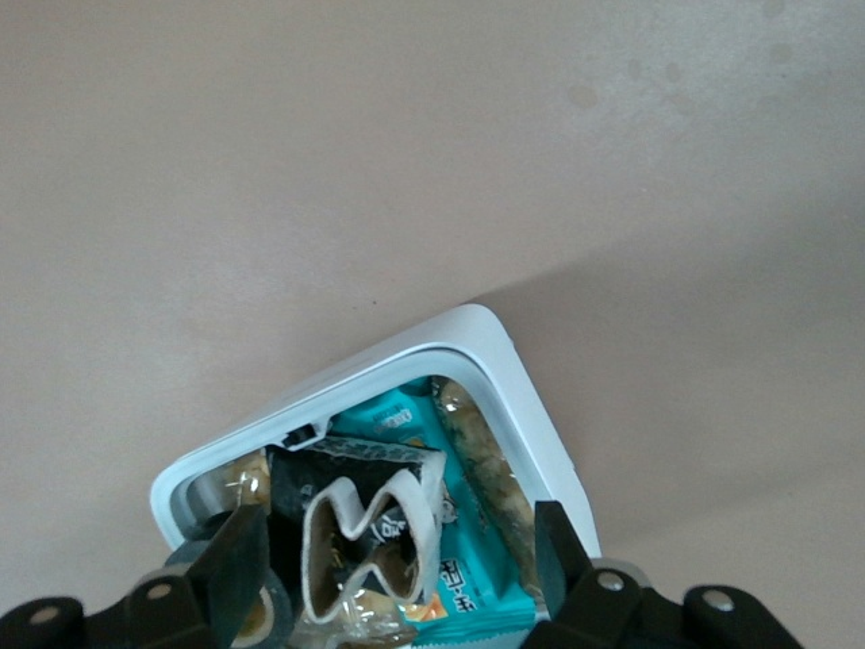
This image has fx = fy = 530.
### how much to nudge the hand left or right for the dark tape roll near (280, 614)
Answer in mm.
Left: 48 millimeters

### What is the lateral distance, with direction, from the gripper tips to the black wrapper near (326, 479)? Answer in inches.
Left: 1.2 inches

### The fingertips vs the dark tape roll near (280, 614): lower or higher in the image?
Higher

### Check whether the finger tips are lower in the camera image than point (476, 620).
No

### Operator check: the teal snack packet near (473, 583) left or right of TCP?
Right

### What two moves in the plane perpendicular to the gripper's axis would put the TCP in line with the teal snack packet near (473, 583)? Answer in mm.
Right: 25 millimeters, down: 40 millimeters

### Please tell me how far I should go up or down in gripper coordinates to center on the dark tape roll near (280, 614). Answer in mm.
Down: 52 millimeters

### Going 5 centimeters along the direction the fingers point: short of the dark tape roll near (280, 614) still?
No

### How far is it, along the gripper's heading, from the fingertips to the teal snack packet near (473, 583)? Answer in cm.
2.6 centimeters

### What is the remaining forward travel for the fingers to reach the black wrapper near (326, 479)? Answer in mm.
35 millimeters

